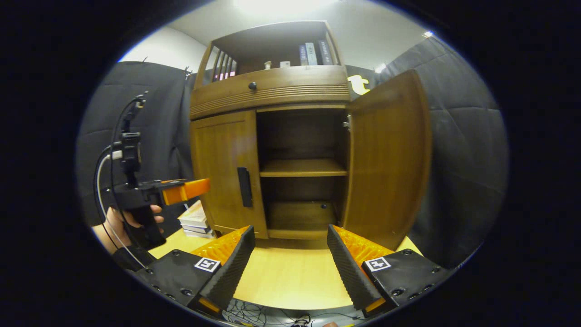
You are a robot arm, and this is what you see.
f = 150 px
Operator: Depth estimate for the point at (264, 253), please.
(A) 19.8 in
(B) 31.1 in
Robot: A
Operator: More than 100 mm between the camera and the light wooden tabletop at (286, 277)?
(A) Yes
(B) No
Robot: A
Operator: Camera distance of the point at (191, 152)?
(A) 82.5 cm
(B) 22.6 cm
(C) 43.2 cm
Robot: C
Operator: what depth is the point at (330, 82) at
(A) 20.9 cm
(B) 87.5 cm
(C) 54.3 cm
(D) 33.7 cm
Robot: D
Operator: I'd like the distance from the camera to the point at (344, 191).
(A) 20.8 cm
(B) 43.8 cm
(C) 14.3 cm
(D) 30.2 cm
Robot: B
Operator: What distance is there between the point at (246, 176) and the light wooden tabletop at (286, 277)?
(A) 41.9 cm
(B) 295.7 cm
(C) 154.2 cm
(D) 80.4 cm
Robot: A
